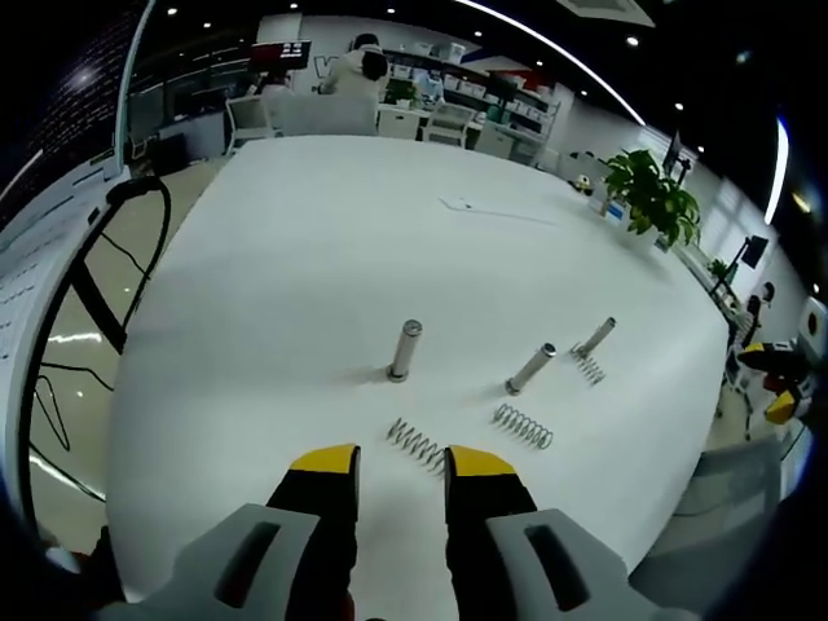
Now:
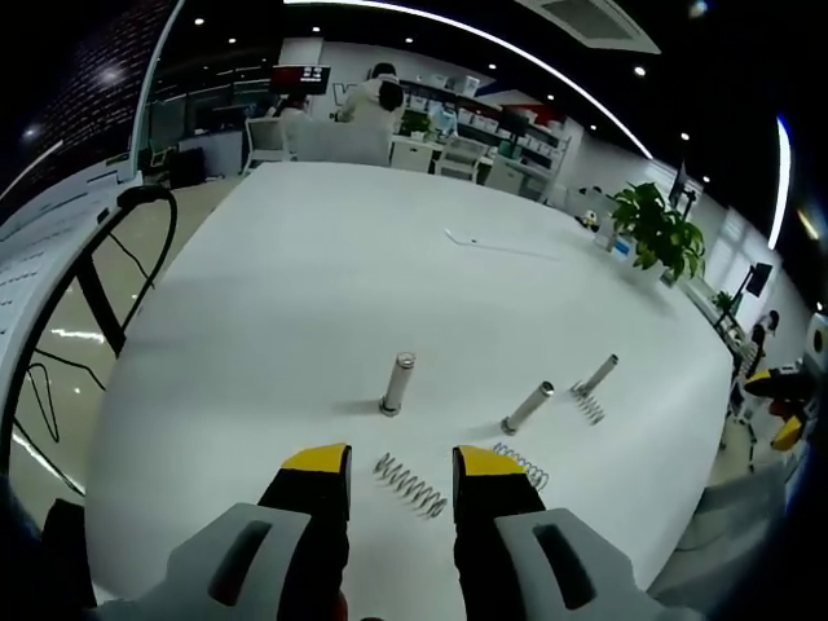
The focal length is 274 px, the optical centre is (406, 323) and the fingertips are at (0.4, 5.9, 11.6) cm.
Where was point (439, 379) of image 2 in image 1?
[443, 344]
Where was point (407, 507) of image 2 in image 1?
[422, 469]
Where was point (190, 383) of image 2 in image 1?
[196, 371]
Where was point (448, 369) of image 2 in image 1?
[451, 333]
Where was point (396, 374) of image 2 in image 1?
[403, 342]
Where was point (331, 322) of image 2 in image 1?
[332, 295]
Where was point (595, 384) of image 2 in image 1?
[594, 346]
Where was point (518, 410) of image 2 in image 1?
[521, 371]
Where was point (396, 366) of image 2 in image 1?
[403, 335]
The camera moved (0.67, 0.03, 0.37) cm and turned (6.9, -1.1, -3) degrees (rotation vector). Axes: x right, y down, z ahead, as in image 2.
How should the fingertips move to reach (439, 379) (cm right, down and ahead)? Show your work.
In image 1: (443, 344)
Lens distortion: small
Without the rotation = (443, 344) rotated by (-6.9, 1.1, 3) degrees = (447, 380)
Shift in x = 447 - 439 = 8 px, too small to triangulate
Estimated depth ≈ 23.3 cm
Right of the camera = (x - centre x) × depth / focal length = (439 - 406) × 23.3 / 274 = 2.8 cm
Down from the camera = (y - centre y) × depth / focal length = (379 - 323) × 23.3 / 274 = 4.8 cm
From the fingertips = (right, down, depth) - fingertips = (2.8, 4.8, 23.3) - (0.4, 5.9, 11.6) = (2.4, -1.1, 11.7) cm
Is that point where the fingertips would close? no
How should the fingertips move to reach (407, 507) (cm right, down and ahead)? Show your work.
In image 1: (422, 469)
Lens distortion: too large to triangulate
Estimated depth ≈ 14.7 cm
Right of the camera ≈ 0.0 cm
Down from the camera ≈ 11.9 cm
From the fingertips = (right, down, depth) - fingertips = (0.0, 11.9, 14.7) - (0.4, 5.9, 11.6) = (-0.4, 6.0, 3.1) cm
Is that point where the fingertips would close? no
